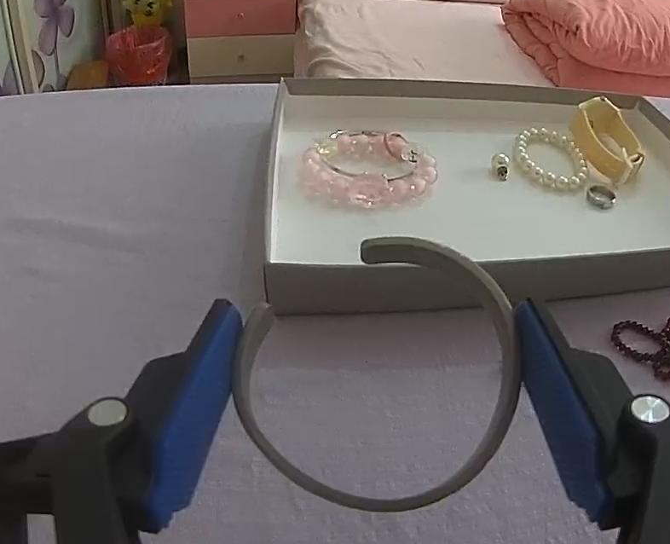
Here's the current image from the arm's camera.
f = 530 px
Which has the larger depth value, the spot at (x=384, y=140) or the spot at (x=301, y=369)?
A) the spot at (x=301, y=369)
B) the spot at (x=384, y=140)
B)
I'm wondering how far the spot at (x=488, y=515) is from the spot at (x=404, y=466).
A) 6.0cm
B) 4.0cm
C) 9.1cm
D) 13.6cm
B)
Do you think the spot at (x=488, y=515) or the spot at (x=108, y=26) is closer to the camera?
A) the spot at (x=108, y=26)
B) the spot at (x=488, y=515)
B)
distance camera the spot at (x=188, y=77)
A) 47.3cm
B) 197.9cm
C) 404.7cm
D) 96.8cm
B)
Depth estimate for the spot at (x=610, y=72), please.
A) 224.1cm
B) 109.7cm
B)
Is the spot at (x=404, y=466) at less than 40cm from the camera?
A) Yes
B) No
A)
